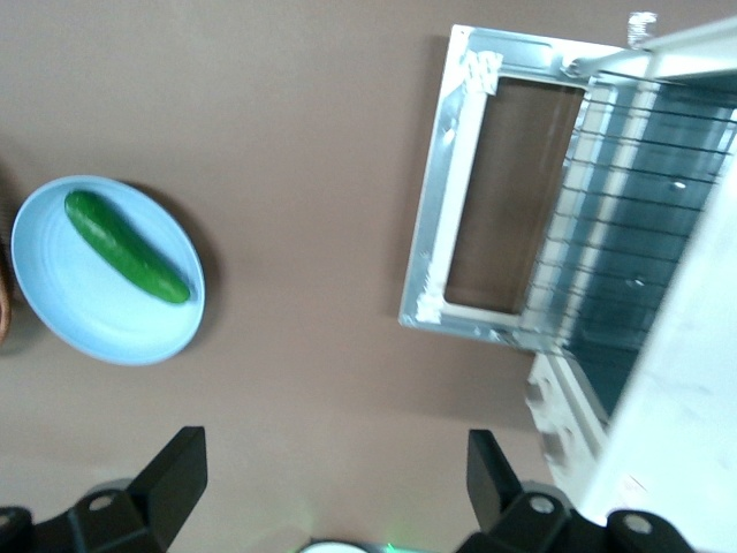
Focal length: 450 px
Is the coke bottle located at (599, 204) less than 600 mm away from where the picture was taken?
not in the image
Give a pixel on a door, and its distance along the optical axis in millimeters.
(501, 190), 458 mm
